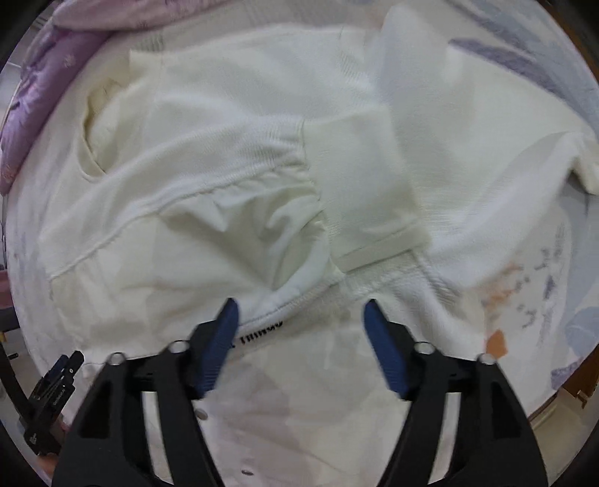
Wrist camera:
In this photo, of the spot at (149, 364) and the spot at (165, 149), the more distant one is the spot at (165, 149).
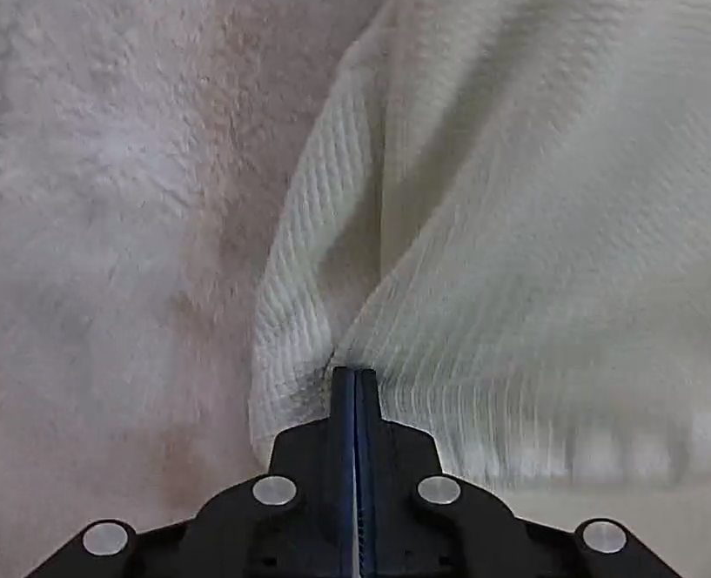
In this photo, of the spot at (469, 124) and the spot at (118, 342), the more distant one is the spot at (118, 342).
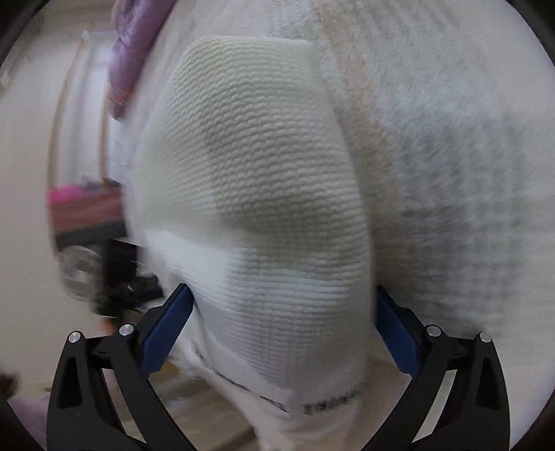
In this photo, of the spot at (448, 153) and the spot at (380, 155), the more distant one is the spot at (380, 155).
